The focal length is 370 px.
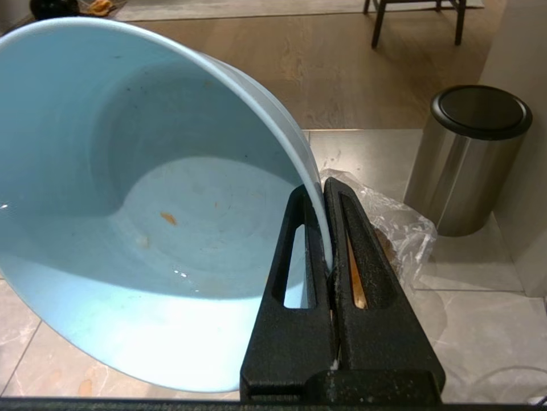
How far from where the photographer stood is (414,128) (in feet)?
4.128

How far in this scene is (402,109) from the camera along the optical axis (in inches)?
52.62

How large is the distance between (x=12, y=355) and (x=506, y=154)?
3.737 ft

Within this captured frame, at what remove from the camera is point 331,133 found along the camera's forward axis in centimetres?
126.8

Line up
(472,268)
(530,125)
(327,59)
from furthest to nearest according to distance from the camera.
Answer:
(327,59), (472,268), (530,125)

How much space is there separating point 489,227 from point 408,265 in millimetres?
542

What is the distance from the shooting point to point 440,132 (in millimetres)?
766

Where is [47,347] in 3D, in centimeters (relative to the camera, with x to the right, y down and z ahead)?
(-49.7, 31.2, 82.9)

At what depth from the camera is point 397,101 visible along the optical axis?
137.4 centimetres

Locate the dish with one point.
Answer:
[114,199]

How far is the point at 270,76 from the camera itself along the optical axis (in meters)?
1.577

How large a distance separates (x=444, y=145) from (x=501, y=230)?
31.9 centimetres

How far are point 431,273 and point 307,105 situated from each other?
0.805 m

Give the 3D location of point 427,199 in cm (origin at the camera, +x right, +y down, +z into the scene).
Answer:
(38.2, -1.4, 89.4)

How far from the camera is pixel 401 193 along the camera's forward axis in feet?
3.451

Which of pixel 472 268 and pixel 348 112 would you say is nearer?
pixel 472 268

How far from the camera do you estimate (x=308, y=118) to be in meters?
1.346

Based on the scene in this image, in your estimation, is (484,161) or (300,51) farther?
(300,51)
